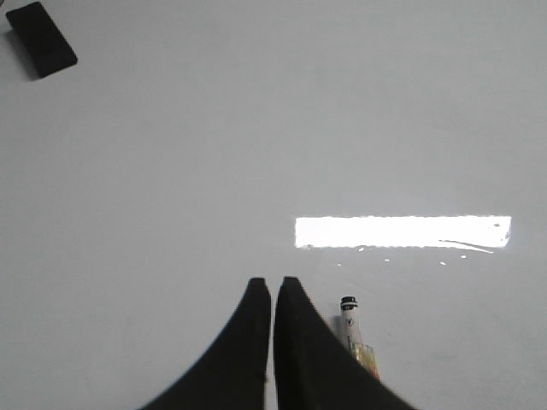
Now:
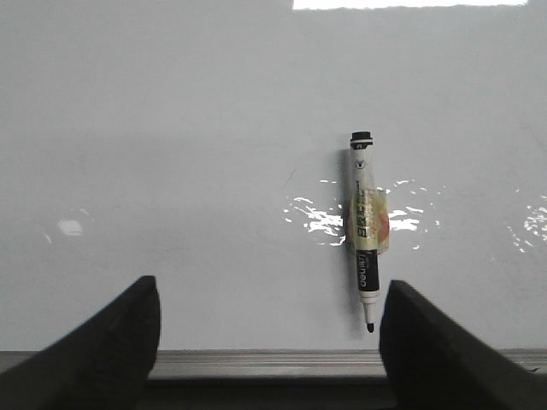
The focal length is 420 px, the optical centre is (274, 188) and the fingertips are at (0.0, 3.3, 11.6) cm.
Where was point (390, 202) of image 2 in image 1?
[377, 359]
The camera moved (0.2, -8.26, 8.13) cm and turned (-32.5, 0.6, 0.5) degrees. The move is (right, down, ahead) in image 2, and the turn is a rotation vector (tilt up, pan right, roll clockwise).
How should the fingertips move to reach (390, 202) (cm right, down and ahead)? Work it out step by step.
Same point in image 1: (377, 359)
Lens distortion: small
Corrected for the turn = (377, 359) rotated by (32.5, -0.6, -0.5) degrees = (367, 110)
Shift in y = 110 - 202 = -92 px
Pixels from centre = 110 - 188 = -78 px
Depth = (focal length * move down - pixels from centre * move ahead) / shift = (420 * (-8.26) - (-78) * 8.13) / (-92) = (-3469.2 - (-634.14)) / (-92) = -2835.06 / (-92) = 30.8 cm
Right of the camera = (x - centre x) * depth / focal length = (390 - 274) * 30.8 / 420 = 8.5 cm
Down from the camera = (y - centre y) * depth / focal length = (202 - 188) * 30.8 / 420 = 1.0 cm
Offset = (right, down, depth) - fingertips = (8.5, 1.0, 30.8) - (0.0, 3.3, 11.6) = (8.5, -2.3, 19.2) cm
Between the fingers? no
